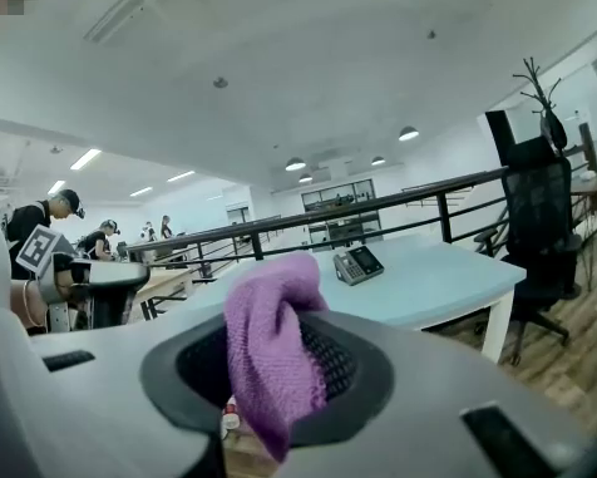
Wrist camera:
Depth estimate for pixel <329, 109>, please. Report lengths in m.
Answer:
3.779 metres.
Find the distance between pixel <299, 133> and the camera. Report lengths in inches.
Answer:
174.8 inches.
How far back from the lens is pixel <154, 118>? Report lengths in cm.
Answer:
185.1 centimetres.
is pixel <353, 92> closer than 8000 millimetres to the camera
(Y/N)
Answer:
Y.
